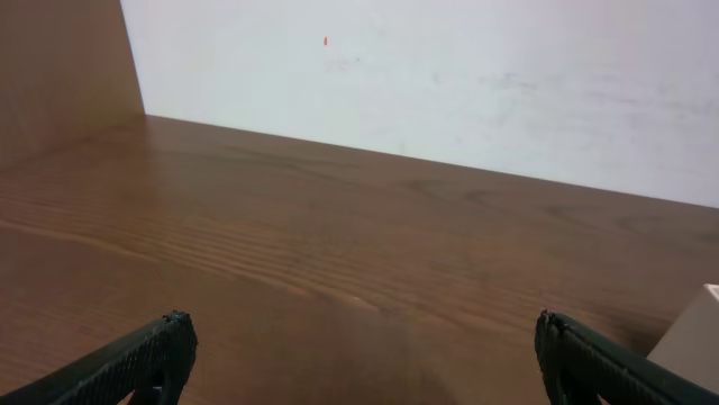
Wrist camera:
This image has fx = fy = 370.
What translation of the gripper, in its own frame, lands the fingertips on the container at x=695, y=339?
Right by 21.5 cm / down by 10.9 cm / forward by 10.0 cm.

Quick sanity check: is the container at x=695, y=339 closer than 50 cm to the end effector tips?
Yep.

